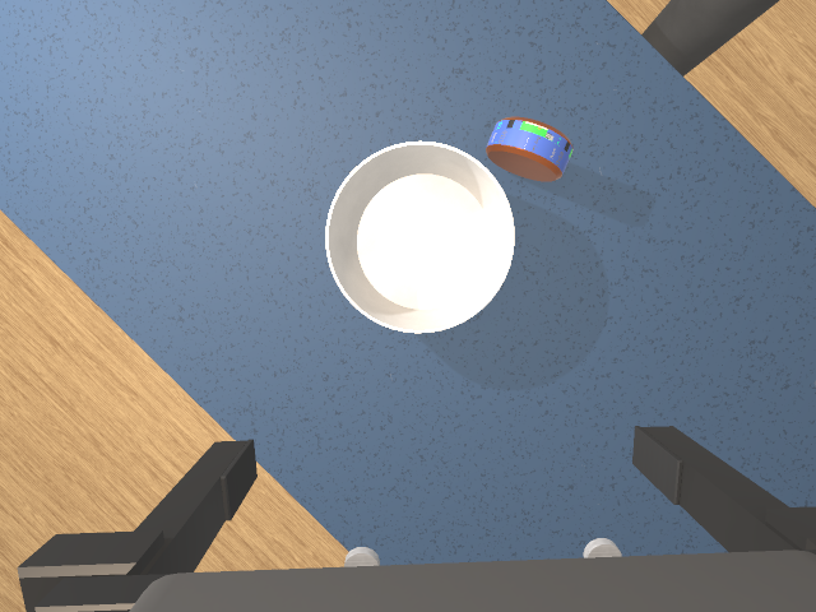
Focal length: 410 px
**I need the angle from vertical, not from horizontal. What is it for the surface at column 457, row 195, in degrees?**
90°

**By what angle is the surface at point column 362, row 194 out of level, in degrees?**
77°

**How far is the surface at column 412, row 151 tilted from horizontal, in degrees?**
84°

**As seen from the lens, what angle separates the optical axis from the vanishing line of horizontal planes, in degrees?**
81°

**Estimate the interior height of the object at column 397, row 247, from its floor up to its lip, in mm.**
77 mm

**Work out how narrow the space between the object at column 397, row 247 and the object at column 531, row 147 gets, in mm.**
22 mm

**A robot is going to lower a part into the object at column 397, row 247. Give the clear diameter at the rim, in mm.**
187 mm

